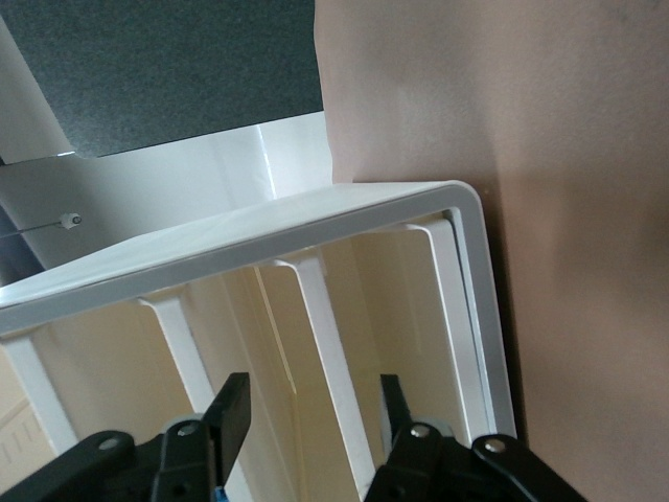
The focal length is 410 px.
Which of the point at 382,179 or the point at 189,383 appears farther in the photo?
the point at 382,179

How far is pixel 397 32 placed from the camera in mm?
263

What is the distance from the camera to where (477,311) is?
0.668ft

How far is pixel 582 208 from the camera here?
0.140 metres

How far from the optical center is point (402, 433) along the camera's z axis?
0.115 meters

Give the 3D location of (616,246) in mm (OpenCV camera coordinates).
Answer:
(89, -3, 129)

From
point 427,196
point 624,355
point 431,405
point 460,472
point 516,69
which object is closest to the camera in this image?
point 460,472

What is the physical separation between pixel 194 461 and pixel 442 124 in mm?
206

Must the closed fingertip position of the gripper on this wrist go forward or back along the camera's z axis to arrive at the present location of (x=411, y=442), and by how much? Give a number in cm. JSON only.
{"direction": "back", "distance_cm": 5.4}

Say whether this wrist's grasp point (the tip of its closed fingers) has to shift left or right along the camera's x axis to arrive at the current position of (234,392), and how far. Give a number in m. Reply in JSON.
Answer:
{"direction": "left", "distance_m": 0.026}

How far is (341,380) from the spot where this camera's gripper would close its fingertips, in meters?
0.039

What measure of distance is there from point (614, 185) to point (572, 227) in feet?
0.083

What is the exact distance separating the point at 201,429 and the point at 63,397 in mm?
114

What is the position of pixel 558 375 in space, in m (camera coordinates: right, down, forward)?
(0.097, 0.053, 0.177)

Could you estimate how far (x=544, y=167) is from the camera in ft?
0.508

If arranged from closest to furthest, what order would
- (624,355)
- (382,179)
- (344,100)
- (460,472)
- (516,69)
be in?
1. (460,472)
2. (624,355)
3. (516,69)
4. (382,179)
5. (344,100)

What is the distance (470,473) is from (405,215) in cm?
11.1

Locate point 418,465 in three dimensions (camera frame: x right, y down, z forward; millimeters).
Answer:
(19, 49, 94)

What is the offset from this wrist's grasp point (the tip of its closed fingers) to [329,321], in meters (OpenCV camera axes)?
(0.006, -0.030, 0.031)

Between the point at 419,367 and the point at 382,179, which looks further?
the point at 382,179

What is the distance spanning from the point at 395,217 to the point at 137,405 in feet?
0.571

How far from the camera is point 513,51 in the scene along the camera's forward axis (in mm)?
155

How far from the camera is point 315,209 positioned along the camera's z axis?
0.729 feet

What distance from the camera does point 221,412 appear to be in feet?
0.420

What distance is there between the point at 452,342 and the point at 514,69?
0.131 meters

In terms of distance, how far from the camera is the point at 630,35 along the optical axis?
0.355 feet

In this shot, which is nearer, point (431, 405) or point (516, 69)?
point (516, 69)
